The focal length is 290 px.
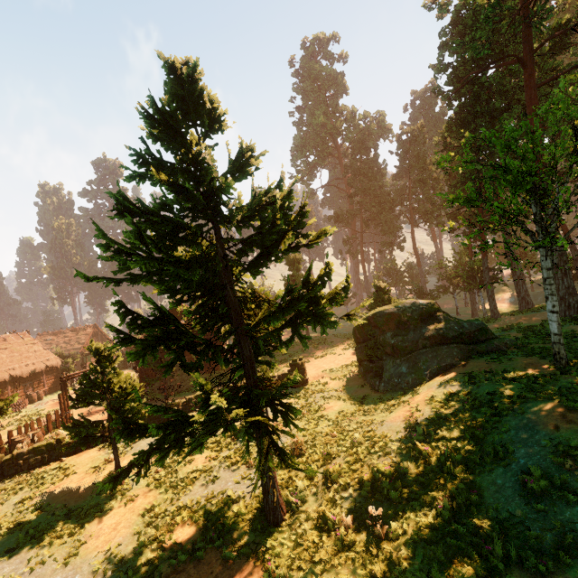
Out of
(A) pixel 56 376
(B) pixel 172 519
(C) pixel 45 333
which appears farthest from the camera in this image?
(C) pixel 45 333

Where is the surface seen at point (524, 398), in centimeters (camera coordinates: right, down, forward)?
(852, 397, 1046)

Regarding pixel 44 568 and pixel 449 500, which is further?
pixel 44 568

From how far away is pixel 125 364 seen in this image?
43.8 meters

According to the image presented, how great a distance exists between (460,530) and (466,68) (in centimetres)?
3818

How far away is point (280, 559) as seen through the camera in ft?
26.3

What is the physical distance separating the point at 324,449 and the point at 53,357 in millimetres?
39312

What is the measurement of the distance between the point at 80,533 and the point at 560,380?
17.9 meters

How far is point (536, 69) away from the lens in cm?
2686

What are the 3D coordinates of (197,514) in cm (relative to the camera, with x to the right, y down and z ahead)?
(-317, 780, 1001)

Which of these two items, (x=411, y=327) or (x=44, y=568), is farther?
(x=411, y=327)

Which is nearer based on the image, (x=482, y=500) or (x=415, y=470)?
(x=482, y=500)

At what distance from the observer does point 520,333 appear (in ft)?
68.4

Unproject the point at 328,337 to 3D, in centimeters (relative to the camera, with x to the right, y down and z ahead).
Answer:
(503, 618, 3697)

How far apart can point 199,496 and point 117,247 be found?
31.8 feet

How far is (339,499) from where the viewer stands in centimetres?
945

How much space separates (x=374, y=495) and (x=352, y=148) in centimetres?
5189

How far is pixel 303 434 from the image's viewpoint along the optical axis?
1439 centimetres

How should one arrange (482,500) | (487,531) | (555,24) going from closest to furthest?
(487,531)
(482,500)
(555,24)

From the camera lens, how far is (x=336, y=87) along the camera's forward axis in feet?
174

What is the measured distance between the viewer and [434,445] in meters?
10.2

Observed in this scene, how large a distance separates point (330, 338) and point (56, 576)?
30.2 meters

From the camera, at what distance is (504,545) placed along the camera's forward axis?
6.36 meters
